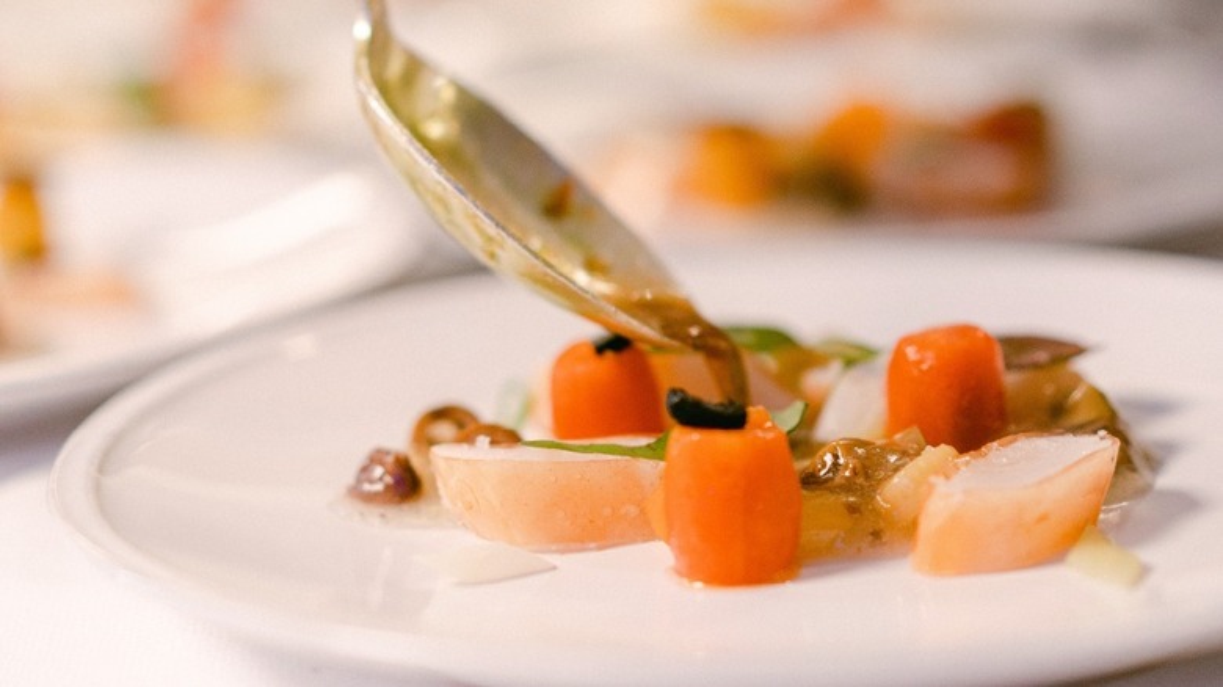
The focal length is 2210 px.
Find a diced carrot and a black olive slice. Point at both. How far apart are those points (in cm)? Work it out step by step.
Diced carrot: at (733, 504), depth ≈ 35.4 cm
Black olive slice: at (704, 411), depth ≈ 35.6 cm
Gap across the image ≈ 1.5 cm
Depth gap = 35.6 - 35.4 = 0.2 cm
Straight-line distance = √(gap across the image² + depth gap²) = √(1.5² + 0.2²) = 1.5 cm
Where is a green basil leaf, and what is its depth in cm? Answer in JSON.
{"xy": [609, 449], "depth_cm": 37.9}
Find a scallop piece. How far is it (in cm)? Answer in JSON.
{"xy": [546, 494], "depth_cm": 37.5}
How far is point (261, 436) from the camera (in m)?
0.44
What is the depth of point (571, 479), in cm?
37.7
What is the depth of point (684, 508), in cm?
35.7
